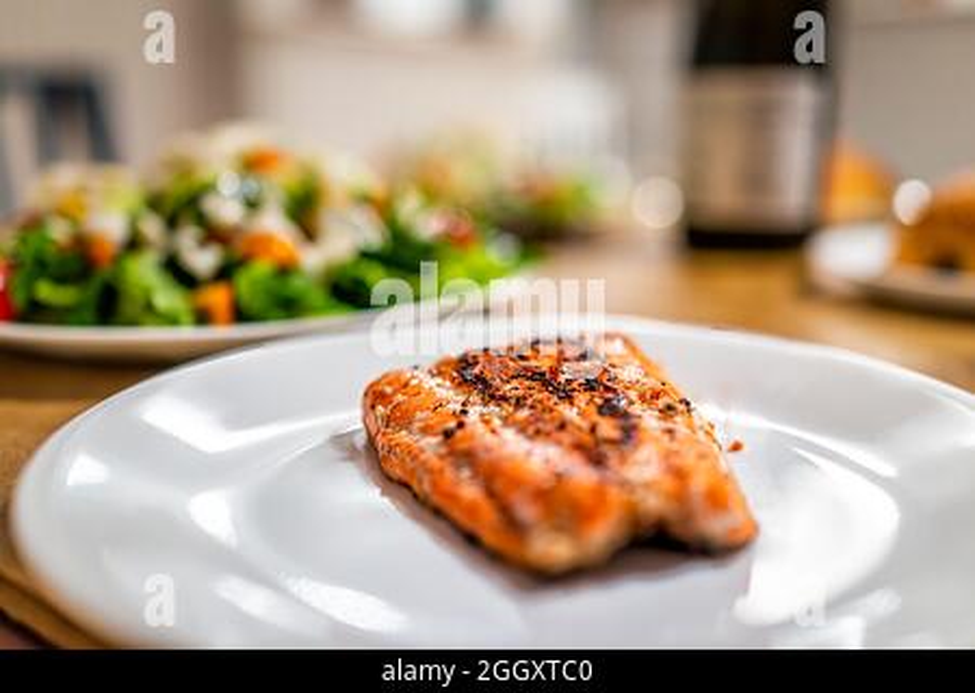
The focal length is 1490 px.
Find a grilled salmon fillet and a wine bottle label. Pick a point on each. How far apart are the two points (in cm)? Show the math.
Grilled salmon fillet: at (555, 451), depth ≈ 43.4 cm
Wine bottle label: at (752, 148), depth ≈ 86.4 cm
Offset across the image ≈ 19.8 cm
Depth offset = 86.4 − 43.4 = 43.0 cm
Total distance = √(offset across the image² + depth offset²) = √(19.8² + 43.0²) = 47.3 cm
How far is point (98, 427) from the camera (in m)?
0.46
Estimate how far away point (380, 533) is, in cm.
43.2
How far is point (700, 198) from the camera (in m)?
0.91
